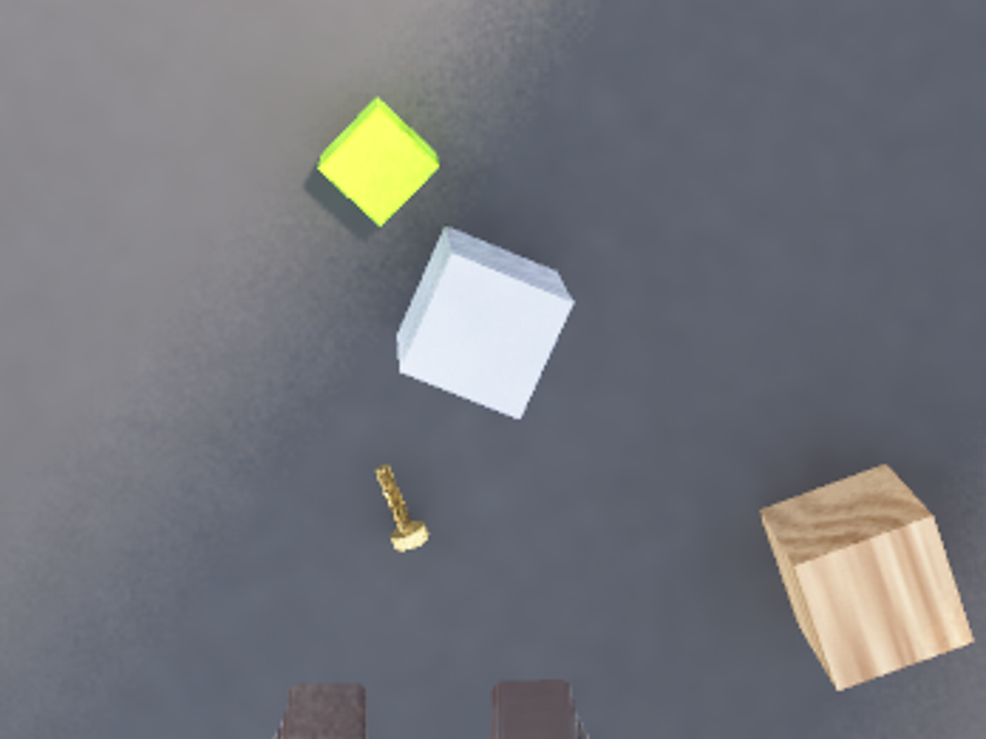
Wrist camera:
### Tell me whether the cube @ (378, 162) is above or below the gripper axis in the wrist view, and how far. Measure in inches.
up by 0.3

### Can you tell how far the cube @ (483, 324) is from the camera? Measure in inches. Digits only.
15.1

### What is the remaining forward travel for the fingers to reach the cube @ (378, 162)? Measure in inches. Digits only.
10.1

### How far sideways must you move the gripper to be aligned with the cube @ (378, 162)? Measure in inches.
left by 0.4

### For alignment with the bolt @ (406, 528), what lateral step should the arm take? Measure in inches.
left by 0.2

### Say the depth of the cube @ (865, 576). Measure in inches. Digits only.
15.6

